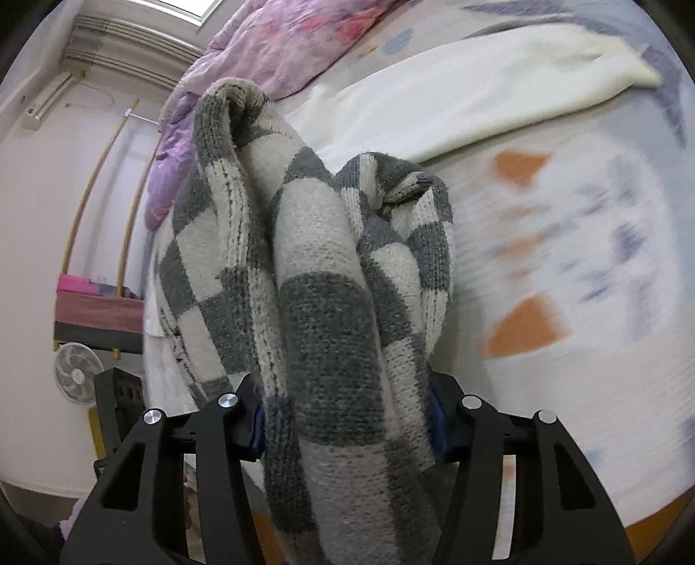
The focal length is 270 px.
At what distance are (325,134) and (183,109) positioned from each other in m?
0.95

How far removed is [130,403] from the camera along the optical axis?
9.44 inches

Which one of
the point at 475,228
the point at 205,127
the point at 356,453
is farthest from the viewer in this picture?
the point at 475,228

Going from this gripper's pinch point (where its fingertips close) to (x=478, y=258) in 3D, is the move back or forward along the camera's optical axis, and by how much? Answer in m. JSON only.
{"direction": "forward", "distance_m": 0.052}

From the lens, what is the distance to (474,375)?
0.547ft

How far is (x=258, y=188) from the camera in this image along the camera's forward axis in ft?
0.33

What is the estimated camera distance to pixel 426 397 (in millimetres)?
81

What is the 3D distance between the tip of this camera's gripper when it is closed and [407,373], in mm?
51

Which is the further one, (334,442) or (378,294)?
(378,294)

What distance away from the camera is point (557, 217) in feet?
0.47

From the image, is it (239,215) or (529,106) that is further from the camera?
(529,106)

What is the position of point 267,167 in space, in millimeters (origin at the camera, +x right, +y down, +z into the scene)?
(-33, -47, 99)

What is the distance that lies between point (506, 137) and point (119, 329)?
1755 mm

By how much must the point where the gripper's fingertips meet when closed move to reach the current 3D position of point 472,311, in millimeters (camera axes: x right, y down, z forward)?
(89, -16, 48)

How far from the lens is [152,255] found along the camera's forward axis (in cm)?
90.2

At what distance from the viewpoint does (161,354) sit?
2.079 ft

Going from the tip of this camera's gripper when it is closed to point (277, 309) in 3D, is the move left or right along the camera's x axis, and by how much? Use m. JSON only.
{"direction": "left", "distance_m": 0.024}

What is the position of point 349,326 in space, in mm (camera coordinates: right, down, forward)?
(1, 12, 75)

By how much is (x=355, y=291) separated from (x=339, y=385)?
2.8cm

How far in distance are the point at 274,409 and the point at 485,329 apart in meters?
0.15

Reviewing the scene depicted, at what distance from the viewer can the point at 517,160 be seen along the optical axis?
16.5 cm

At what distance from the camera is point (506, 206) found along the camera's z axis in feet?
0.56

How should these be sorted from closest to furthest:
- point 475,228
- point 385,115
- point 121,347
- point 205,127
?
point 205,127 → point 475,228 → point 385,115 → point 121,347

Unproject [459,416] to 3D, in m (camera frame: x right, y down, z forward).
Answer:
(0.035, 0.042, 0.072)

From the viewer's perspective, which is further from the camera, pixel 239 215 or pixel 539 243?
pixel 539 243

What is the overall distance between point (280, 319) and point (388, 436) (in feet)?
0.16
